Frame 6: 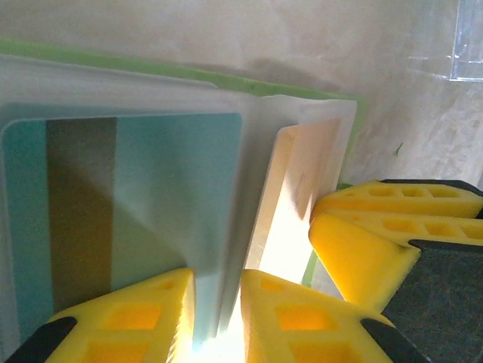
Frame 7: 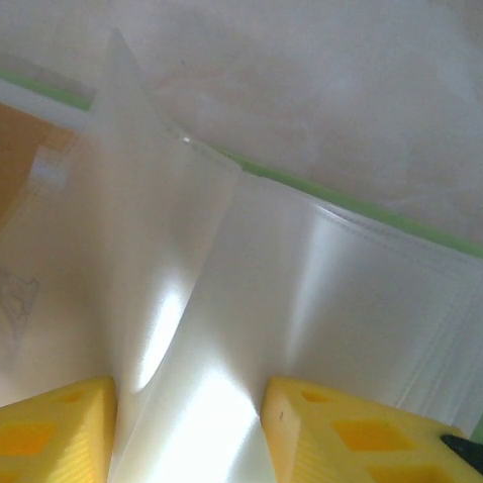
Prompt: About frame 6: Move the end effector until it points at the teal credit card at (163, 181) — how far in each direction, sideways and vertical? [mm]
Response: Move the gripper 13 mm left and 34 mm up.

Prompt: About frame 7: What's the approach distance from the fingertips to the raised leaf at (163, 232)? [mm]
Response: 11 mm.

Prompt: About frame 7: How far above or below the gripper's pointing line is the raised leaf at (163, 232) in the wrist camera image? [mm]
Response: Jog 37 mm up.

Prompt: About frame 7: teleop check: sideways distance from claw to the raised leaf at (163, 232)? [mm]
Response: Approximately 7 mm left.

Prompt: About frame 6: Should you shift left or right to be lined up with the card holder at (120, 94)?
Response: My answer: left.

